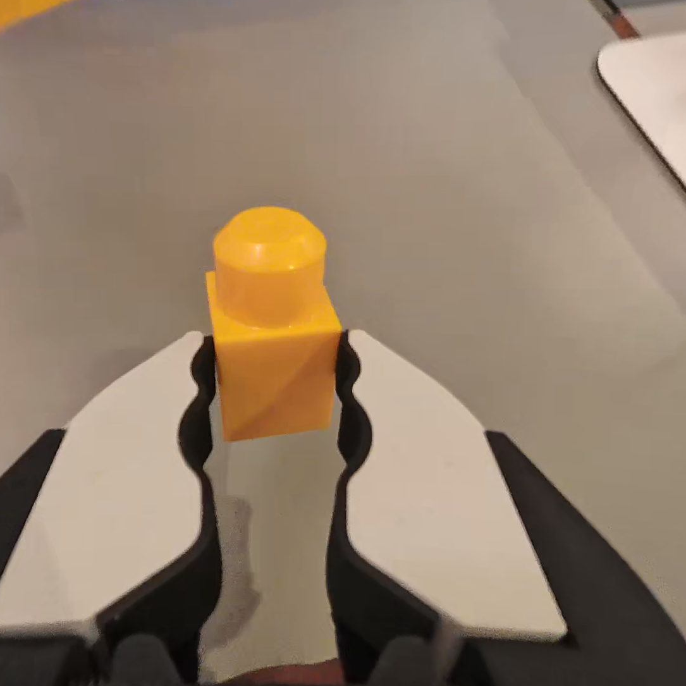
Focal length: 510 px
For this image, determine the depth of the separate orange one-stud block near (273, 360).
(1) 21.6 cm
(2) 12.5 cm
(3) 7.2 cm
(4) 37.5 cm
(2)

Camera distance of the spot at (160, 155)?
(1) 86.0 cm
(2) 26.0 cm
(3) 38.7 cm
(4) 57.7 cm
(2)

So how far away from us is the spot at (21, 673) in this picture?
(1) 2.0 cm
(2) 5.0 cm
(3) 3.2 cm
(2)

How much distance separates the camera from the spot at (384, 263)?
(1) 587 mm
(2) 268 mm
(2)

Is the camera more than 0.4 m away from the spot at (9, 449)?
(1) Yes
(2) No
(2)

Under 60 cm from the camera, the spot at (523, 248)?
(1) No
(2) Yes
(2)

